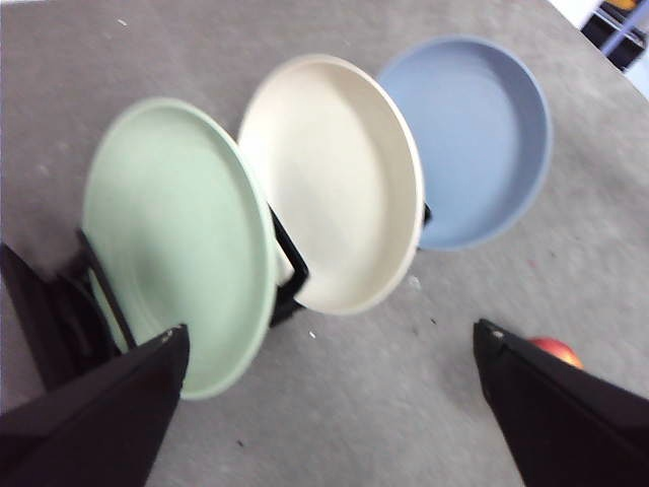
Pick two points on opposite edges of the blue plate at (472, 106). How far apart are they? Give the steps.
Physical size ≈ 18.9 cm
Edge pixels: (449, 38), (498, 233)
Size in pixels = √((498 − 449)² + (233 − 38)²) = 201 px
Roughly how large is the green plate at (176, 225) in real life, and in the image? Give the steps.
Physical size ≈ 20.5 cm
Edge pixels: (126, 112), (245, 368)
Size in pixels = √((245 − 126)² + (368 − 112)²) = 282 px
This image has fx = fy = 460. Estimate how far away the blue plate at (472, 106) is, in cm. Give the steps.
Depth = focal length × physical size ÷ size in pixels = 460 × 18.9 ÷ 201 = 43.3 cm
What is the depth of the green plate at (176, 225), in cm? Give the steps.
Depth = focal length × physical size ÷ size in pixels = 460 × 20.5 ÷ 282 = 33.4 cm
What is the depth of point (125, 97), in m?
0.50
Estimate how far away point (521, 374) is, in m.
0.11
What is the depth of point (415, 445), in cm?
40.2
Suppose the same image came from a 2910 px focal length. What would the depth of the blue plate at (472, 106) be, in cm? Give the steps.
Depth = focal length × physical size ÷ size in pixels = 2910 × 18.9 ÷ 201 = 273.6 cm
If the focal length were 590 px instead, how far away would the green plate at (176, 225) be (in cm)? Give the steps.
Depth = focal length × physical size ÷ size in pixels = 590 × 20.5 ÷ 282 = 42.9 cm
